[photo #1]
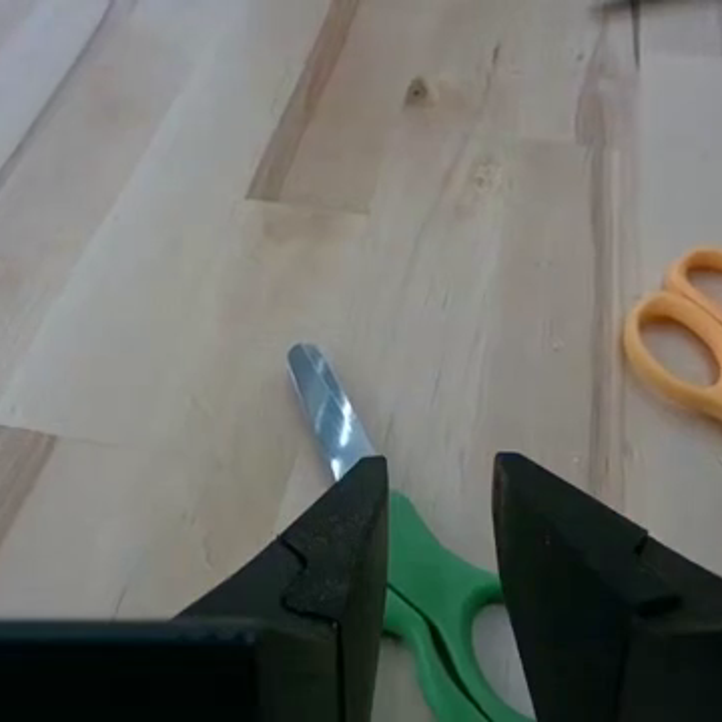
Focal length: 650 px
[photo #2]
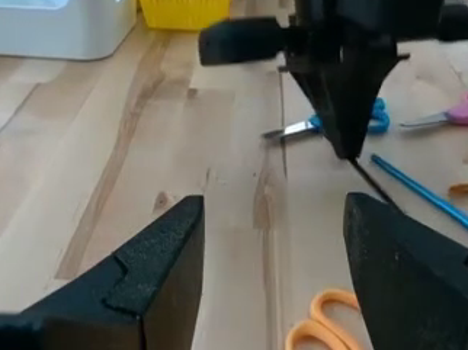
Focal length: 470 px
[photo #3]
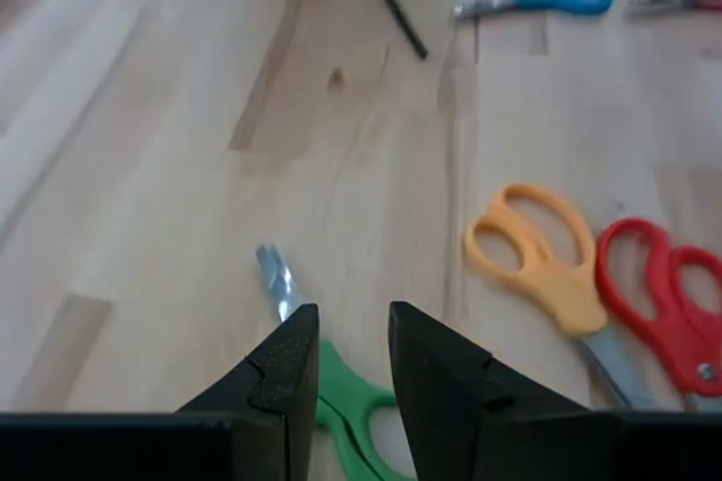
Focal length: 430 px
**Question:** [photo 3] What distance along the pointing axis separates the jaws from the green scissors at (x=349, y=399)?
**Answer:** 1.4 inches.

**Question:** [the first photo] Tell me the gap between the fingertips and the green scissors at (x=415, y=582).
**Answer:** 1.9 inches.

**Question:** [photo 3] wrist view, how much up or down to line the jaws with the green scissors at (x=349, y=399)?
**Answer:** 2.1 inches down.

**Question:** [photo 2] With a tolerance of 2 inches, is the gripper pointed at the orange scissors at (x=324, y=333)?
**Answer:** No.

